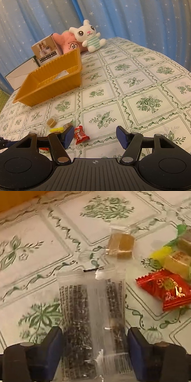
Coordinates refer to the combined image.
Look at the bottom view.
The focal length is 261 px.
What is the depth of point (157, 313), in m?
0.183
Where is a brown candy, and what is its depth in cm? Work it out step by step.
Location: (120, 245)
Edges: (108, 240), (134, 245)
Span in the image = sqrt((134 - 108)^2 + (245 - 240)^2) = 26 px
Physical span ≈ 2.2 cm
Distance = focal length * physical span / span in the image = 261 * 2.2 / 26 = 22.1 cm
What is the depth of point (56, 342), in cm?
12.2
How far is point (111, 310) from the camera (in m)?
0.154
